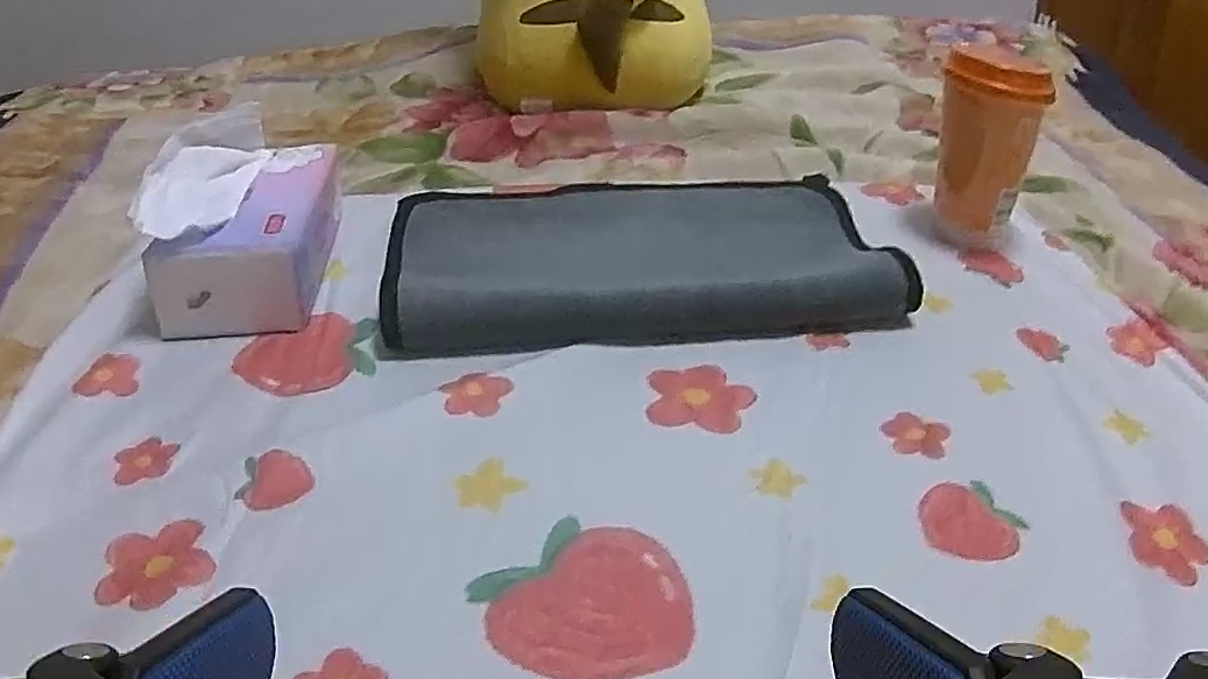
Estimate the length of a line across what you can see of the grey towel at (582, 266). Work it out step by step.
Actual size: about 29.9 cm
Edges: (382, 277), (897, 249)
Size in pixels = sqrt((897 - 382)^2 + (277 - 249)^2) = 516 px
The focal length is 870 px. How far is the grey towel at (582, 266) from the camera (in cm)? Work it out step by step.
Distance from the camera = focal length * actual size / size in pixels = 870 * 29.9 / 516 = 50.4 cm
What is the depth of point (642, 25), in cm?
75.9
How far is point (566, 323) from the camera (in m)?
0.454
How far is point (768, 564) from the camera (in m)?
0.332
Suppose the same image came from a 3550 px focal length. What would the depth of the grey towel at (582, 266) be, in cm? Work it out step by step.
Distance from the camera = focal length * actual size / size in pixels = 3550 * 29.9 / 516 = 205.7 cm
